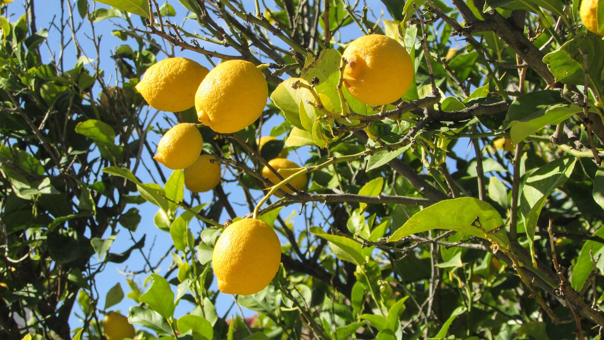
Edge to edge, the ripe lemon near (246, 257) spans 63 millimeters.
Taking depth into account, the green leaf near (457, 220) and the ripe lemon near (246, 257) are 200 millimeters apart.
As far as I can tell, the green leaf near (457, 220) is 730 millimeters from the camera.
Based on the photo, the length of the green leaf near (457, 220) is estimated at 107 millimeters.
